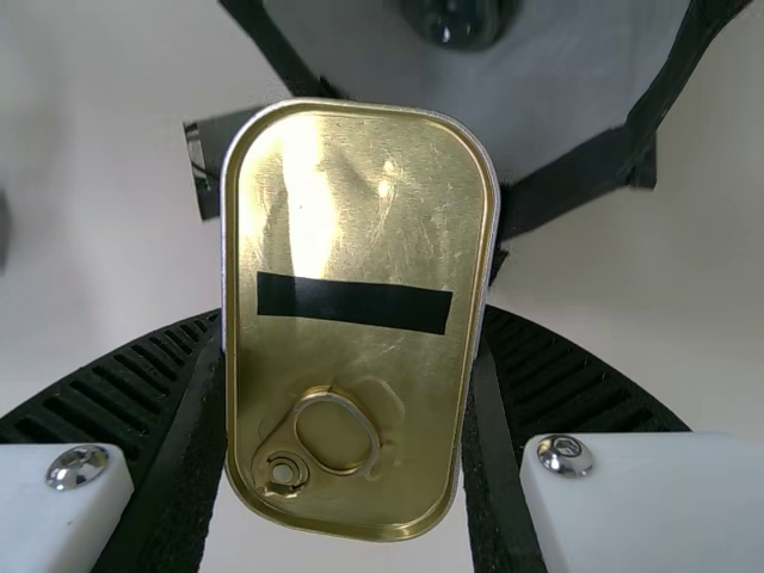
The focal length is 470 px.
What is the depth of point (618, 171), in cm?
16.8
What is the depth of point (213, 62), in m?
0.319
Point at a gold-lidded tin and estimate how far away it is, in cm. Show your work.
Pixel: (358, 239)
Edge pixels: (318, 531), (370, 105)
Apparent size = √((370 - 318)² + (531 - 105)²) = 429 px
Physical size ≈ 9.3 cm
Depth = focal length · physical size / apparent size = 470 · 9.3 / 429 = 10.2 cm
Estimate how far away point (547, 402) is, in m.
0.081
